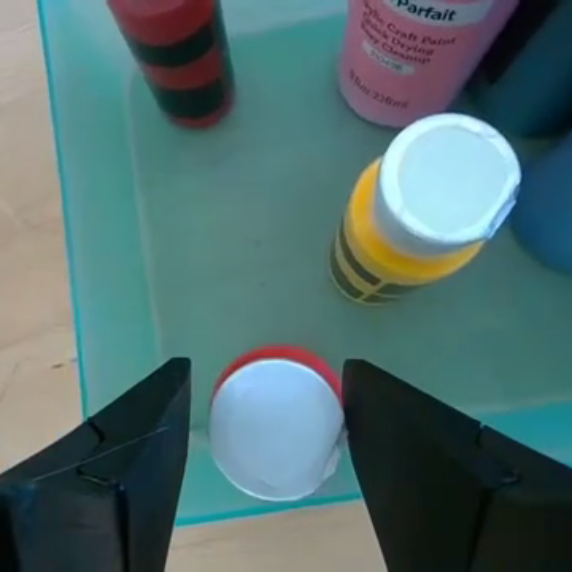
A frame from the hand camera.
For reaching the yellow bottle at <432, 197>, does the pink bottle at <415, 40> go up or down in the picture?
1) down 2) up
1
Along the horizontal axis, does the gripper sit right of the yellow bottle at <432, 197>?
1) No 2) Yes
1
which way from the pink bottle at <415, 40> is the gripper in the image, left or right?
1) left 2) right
1
